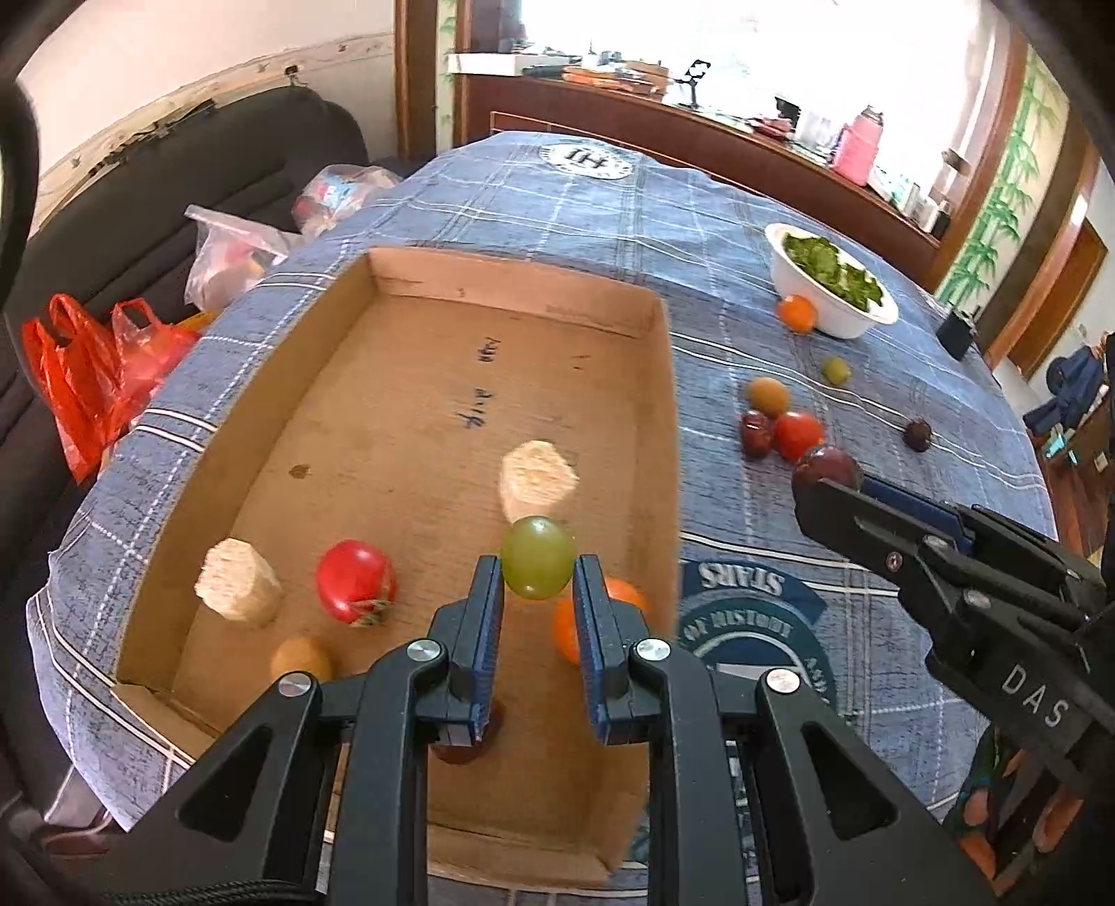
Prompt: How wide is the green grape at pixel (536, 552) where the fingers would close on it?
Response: 2.1 centimeters

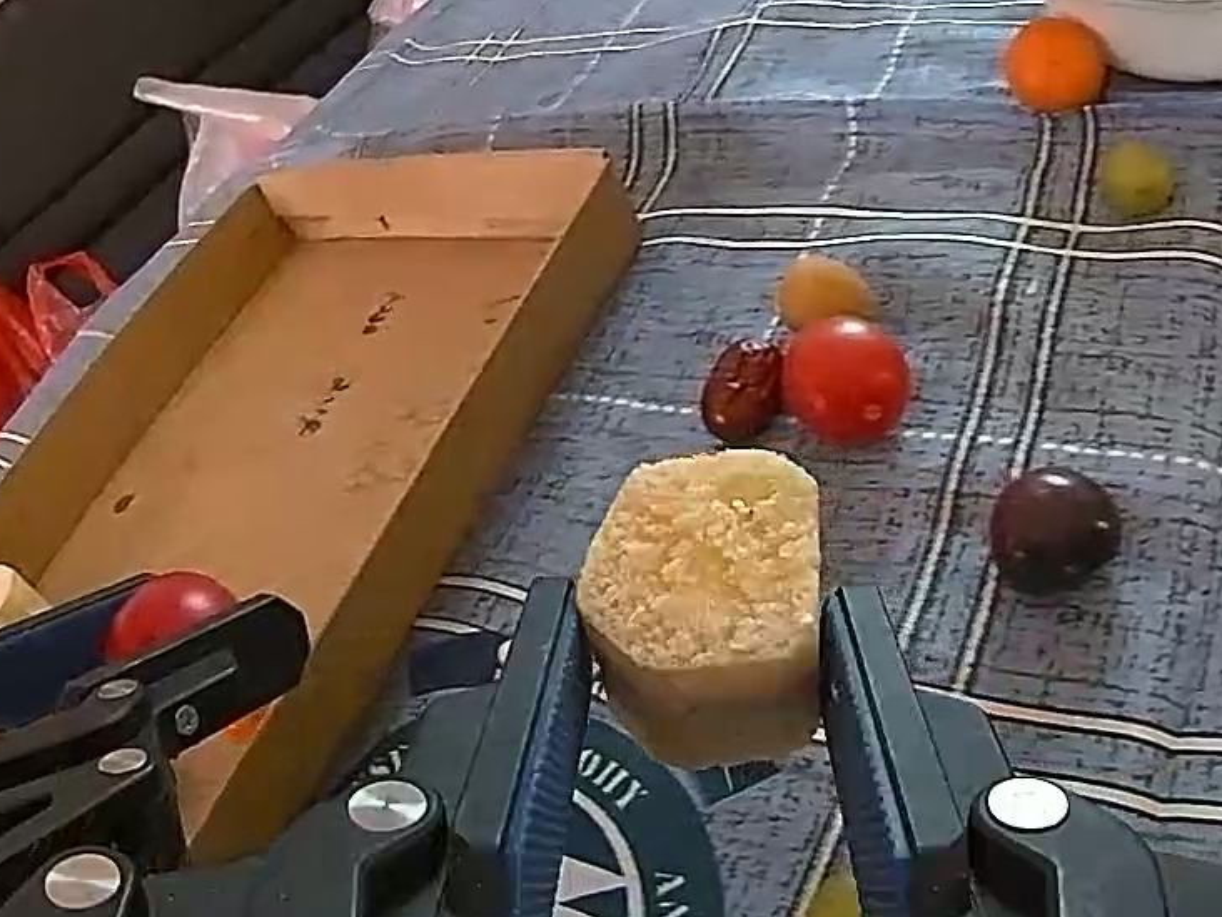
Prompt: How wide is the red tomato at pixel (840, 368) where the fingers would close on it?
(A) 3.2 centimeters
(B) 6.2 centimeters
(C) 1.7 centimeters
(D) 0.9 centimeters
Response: (A) 3.2 centimeters

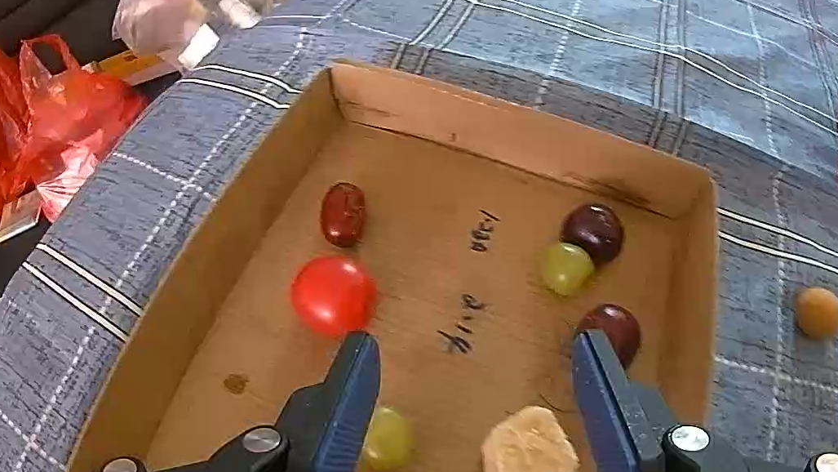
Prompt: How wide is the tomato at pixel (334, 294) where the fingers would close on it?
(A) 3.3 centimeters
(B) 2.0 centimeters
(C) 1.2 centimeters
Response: (A) 3.3 centimeters

